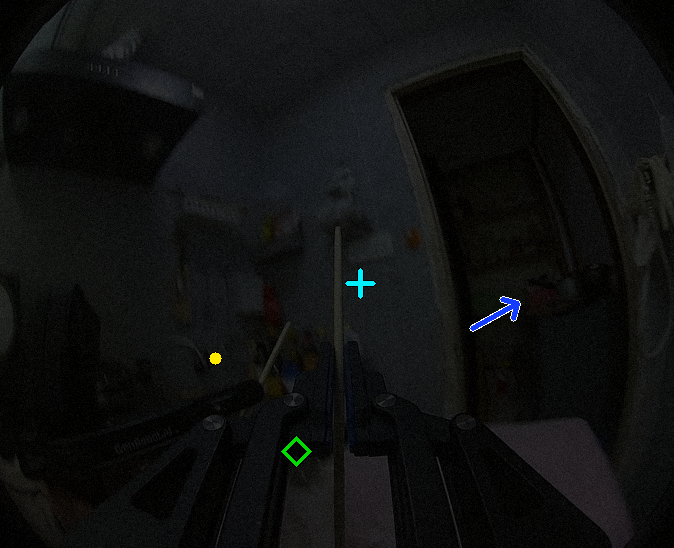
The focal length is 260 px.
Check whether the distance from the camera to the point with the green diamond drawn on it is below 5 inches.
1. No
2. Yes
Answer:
2. Yes
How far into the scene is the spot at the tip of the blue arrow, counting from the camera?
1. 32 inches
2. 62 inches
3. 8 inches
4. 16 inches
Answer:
2. 62 inches
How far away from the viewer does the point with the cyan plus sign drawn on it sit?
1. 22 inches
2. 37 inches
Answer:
2. 37 inches
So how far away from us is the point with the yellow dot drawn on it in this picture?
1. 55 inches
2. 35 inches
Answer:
2. 35 inches
